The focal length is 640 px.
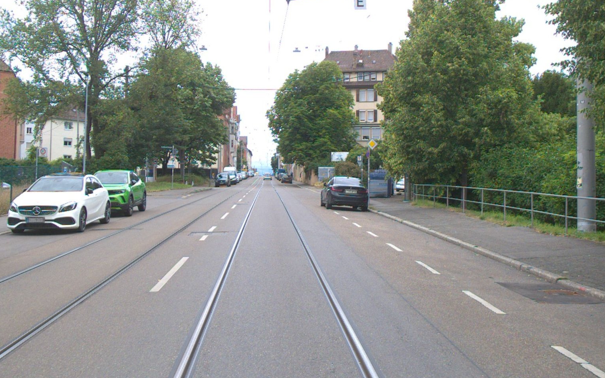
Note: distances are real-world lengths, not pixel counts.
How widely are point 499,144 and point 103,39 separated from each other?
34.2 metres

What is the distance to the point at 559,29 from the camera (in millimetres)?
12125

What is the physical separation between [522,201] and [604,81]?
12.5 metres

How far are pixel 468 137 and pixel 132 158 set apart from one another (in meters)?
33.5

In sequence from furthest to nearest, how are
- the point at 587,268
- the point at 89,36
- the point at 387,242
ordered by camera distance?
the point at 89,36, the point at 387,242, the point at 587,268

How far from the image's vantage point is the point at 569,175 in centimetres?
1955

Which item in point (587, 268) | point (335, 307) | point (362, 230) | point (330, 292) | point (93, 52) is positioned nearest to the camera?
point (335, 307)

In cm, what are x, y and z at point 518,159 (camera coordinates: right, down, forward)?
(765, -99, 2294)

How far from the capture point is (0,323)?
6.46 meters

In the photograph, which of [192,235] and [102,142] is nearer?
[192,235]

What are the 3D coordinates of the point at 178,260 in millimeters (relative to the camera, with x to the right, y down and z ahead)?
(-2153, 1176, 11091)

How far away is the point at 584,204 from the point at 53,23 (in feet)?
143

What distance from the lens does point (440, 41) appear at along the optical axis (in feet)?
85.2

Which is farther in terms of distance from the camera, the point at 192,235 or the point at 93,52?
the point at 93,52

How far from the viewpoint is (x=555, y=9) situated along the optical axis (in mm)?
10952

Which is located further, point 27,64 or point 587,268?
point 27,64

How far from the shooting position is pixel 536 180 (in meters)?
22.2

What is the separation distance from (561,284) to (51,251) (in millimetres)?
9124

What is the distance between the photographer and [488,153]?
23.9m

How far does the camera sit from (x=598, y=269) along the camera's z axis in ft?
35.2

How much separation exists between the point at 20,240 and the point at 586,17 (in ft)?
41.3

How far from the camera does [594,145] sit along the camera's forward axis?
15806 millimetres

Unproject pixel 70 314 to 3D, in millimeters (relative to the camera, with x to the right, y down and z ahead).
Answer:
(-2501, 1290, 6881)
